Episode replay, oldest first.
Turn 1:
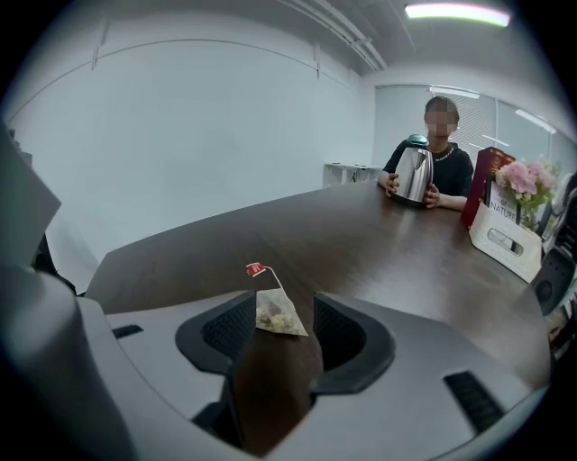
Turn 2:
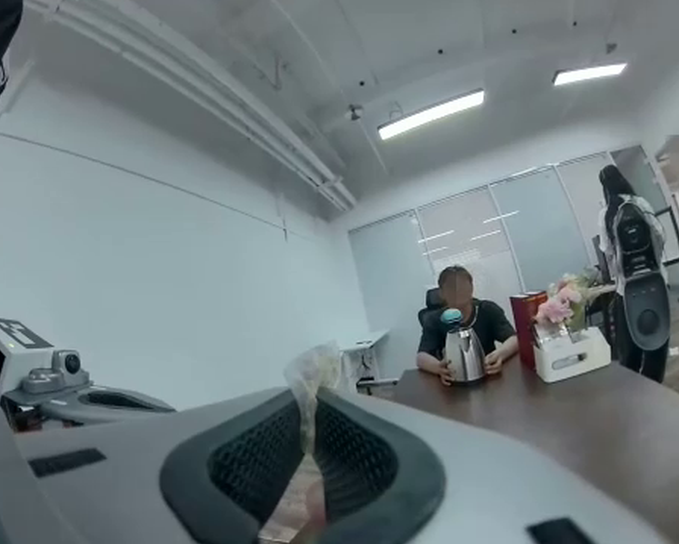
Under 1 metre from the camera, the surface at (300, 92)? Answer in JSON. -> {"estimate": false}
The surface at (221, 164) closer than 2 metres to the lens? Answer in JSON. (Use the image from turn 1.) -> {"estimate": true}
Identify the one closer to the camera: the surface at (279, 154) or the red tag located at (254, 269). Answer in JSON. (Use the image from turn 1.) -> {"estimate": "red tag located at (254, 269)"}
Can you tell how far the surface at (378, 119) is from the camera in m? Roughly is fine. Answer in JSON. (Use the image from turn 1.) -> {"estimate_m": 1.9}
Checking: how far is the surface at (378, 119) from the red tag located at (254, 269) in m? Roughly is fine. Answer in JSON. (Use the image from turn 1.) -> {"estimate_m": 3.3}
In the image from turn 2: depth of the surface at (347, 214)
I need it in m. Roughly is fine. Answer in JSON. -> {"estimate_m": 3.7}
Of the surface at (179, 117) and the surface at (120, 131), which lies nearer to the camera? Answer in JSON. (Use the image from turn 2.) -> {"estimate": "surface at (120, 131)"}
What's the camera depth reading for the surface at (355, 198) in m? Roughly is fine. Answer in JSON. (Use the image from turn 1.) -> {"estimate_m": 0.5}
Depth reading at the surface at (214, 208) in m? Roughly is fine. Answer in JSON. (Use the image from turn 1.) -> {"estimate_m": 1.4}
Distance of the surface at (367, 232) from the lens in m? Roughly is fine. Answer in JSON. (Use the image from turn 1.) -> {"estimate_m": 0.3}
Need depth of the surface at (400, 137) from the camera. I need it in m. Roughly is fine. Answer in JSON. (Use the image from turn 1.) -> {"estimate_m": 1.7}
